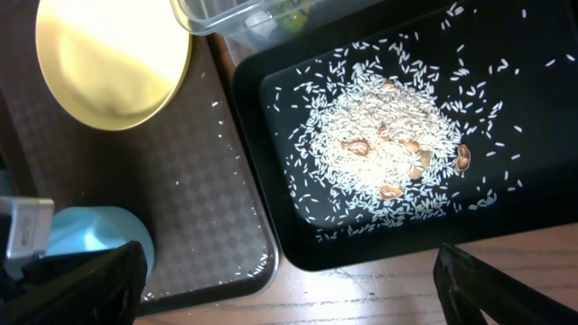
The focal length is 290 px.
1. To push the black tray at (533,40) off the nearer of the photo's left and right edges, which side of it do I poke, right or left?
left
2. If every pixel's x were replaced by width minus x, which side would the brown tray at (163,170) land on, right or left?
right
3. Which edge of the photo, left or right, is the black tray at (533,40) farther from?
left
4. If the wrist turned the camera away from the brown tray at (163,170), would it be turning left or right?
right
